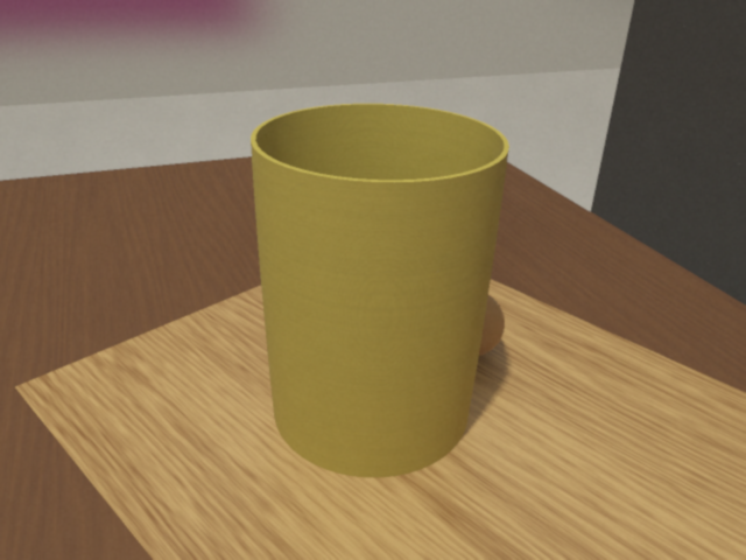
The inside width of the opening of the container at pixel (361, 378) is 105 mm.
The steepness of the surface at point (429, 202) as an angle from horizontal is 90°.
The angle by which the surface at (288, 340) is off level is 89°.
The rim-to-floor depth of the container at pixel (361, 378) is 142 mm.
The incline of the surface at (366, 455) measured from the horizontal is 88°.
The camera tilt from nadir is 61°.
